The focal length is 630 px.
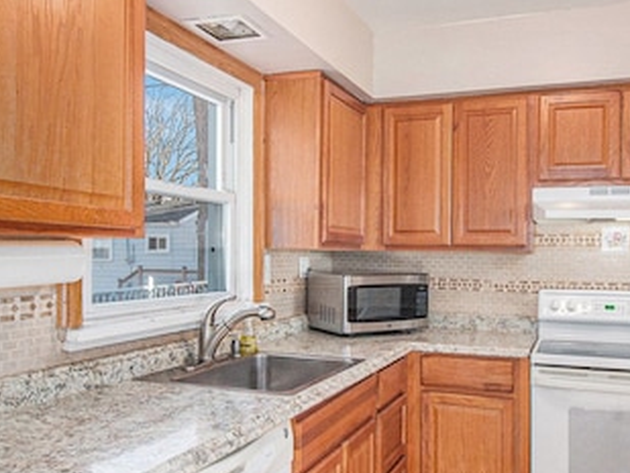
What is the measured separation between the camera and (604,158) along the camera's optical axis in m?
2.78

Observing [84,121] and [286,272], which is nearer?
[84,121]

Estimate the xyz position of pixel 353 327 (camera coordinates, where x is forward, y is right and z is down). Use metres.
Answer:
(2.86, 0.18, 0.42)

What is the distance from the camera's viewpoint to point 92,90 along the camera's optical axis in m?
1.43

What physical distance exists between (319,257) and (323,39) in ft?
4.03

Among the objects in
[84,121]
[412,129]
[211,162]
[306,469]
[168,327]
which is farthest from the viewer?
[412,129]

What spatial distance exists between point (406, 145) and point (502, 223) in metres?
0.62

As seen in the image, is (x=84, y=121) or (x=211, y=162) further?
(x=211, y=162)

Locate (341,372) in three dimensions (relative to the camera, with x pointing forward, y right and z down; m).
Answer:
(2.04, 0.09, 0.45)

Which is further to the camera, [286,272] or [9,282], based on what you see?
[286,272]

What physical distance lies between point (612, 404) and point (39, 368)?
6.78ft

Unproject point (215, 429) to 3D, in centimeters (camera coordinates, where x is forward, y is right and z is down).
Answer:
(137, -22, 43)

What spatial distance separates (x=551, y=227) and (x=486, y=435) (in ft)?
3.66

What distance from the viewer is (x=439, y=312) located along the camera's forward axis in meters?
3.32

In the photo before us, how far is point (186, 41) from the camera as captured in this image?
2.27 meters

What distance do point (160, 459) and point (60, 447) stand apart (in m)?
0.23

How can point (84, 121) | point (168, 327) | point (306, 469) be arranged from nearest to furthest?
point (84, 121) < point (306, 469) < point (168, 327)

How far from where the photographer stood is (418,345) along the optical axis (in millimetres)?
2734

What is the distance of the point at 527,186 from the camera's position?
2.90 meters

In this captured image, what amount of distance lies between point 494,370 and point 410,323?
529mm

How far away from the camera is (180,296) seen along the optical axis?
7.86ft

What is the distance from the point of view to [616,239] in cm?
299

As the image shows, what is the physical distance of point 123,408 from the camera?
1554 mm
